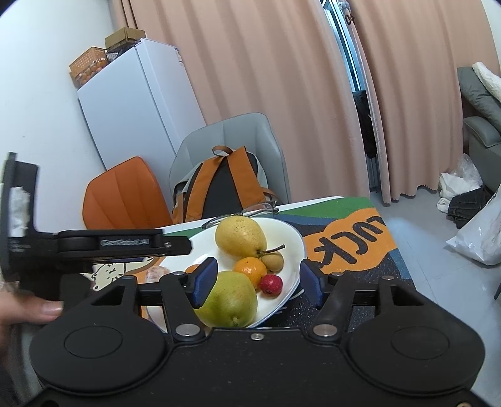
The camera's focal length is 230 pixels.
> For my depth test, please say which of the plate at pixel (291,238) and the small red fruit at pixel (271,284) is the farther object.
It's the plate.
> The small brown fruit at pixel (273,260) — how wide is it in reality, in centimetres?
I'd estimate 2.3 cm.
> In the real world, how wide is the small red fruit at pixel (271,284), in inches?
Somewhere near 1.0 in.
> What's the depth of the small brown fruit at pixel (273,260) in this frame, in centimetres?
Somewhere near 26.6 cm.
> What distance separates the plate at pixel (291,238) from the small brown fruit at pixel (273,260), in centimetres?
Roughly 3.6 cm.
